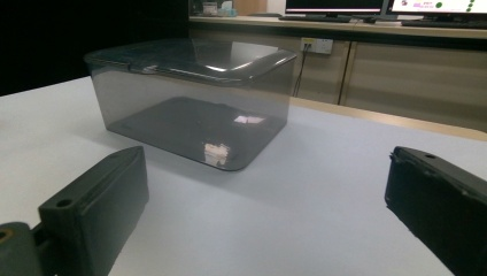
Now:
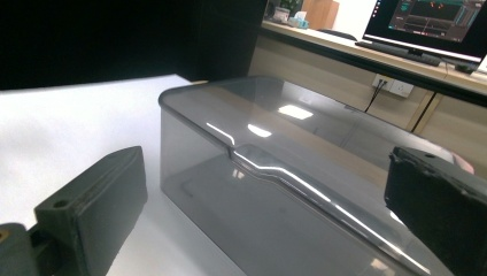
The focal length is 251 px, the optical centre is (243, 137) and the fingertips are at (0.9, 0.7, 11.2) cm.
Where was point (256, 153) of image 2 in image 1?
[143, 62]
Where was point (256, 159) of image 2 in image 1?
[142, 65]
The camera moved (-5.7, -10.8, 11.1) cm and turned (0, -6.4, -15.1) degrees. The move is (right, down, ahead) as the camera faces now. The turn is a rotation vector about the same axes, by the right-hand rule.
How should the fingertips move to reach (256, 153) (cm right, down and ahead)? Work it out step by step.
Same point in image 1: (143, 62)
Lens distortion: small
Without the rotation = (143, 62) rotated by (0, 6.4, 15.1) degrees = (196, 45)
Disparity in y = 45 − 153 = -108 px
Pixels from centre = 45 − 137 = -92 px
Depth = (focal length × move down − pixels from centre × move ahead) / disparity = (251 × (-10.8) − (-92) × 11.1) / (-108) = (-2710.8 − (-1021.2)) / (-108) = -1689.6 / (-108) = 15.6 cm
Right of the camera = (x − centre x) × depth / focal length = (256 − 243) × 15.6 / 251 = 0.8 cm
Down from the camera = (y − centre y) × depth / focal length = (153 − 137) × 15.6 / 251 = 1.0 cm
Offset = (right, down, depth) − fingertips = (0.8, 1.0, 15.6) − (0.9, 0.7, 11.2) = (-0.1, 0.3, 4.4) cm
Between the fingers? no
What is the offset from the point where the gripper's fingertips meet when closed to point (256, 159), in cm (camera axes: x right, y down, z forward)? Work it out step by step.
Same point in image 1: (142, 65)
Lens distortion: small
Without the rotation = (142, 65) rotated by (0, 6.4, 15.1) degrees = (194, 48)
Disparity in y = 48 − 159 = -111 px
Pixels from centre = 48 − 137 = -89 px
Depth = (focal length × move down − pixels from centre × move ahead) / disparity = (251 × (-10.8) − (-89) × 11.1) / (-111) = (-2710.8 − (-987.9)) / (-111) = -1722.9 / (-111) = 15.5 cm
Right of the camera = (x − centre x) × depth / focal length = (256 − 243) × 15.5 / 251 = 0.8 cm
Down from the camera = (y − centre y) × depth / focal length = (159 − 137) × 15.5 / 251 = 1.4 cm
Offset = (right, down, depth) − fingertips = (0.8, 1.4, 15.5) − (0.9, 0.7, 11.2) = (-0.1, 0.7, 4.3) cm
Between the fingers? no
